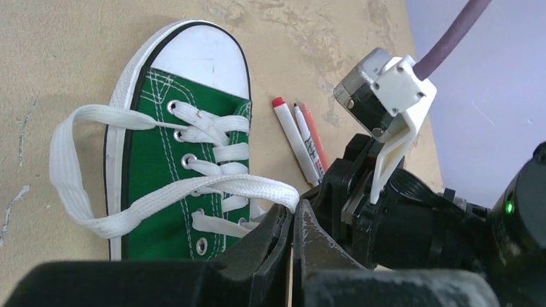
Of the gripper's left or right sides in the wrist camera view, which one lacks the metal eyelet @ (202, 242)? Right
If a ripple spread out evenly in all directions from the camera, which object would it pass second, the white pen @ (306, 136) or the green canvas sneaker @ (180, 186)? The white pen
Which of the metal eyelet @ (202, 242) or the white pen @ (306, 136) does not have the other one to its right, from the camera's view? The white pen
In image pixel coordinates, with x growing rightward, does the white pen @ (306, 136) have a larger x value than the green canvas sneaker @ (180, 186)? Yes
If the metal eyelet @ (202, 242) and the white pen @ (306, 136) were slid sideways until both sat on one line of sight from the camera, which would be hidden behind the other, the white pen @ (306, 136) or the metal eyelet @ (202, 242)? The white pen
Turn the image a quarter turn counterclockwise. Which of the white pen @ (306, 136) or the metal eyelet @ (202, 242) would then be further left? The white pen
